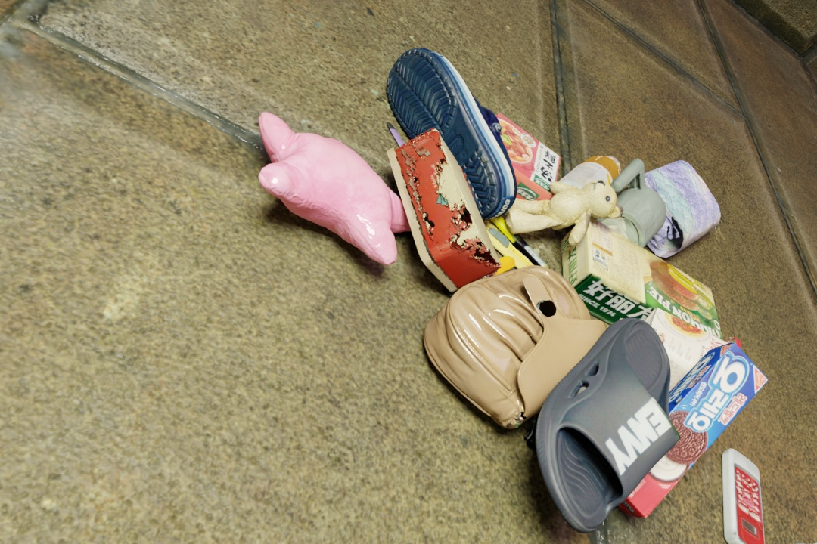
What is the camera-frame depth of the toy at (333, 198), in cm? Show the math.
Opposite edges: (263, 144), (409, 229)
True size parallel to the image plane ≈ 17.1 cm
Size in the image = √((409 - 263)² + (229 - 144)²) = 169 px
Focal length ≈ 690 px
Depth = focal length × true size / size in the image = 690 × 17.1 / 169 = 69.8 cm
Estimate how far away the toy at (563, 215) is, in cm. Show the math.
Opposite edges: (505, 215), (621, 211)
True size parallel to the image plane ≈ 14.7 cm
Size in the image = √((621 - 505)² + (215 - 211)²) = 116 px
Depth = focal length × true size / size in the image = 690 × 14.7 / 116 = 87.4 cm
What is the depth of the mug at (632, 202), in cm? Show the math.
Opposite edges: (643, 162), (599, 221)
True size parallel to the image plane ≈ 10.7 cm
Size in the image = √((643 - 599)² + (221 - 162)²) = 74 px
Depth = focal length × true size / size in the image = 690 × 10.7 / 74 = 99.8 cm
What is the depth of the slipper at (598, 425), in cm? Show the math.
Opposite edges: (668, 356), (548, 489)
True size parallel to the image plane ≈ 16.9 cm
Size in the image = √((668 - 548)² + (489 - 356)²) = 179 px
Depth = focal length × true size / size in the image = 690 × 16.9 / 179 = 65.1 cm
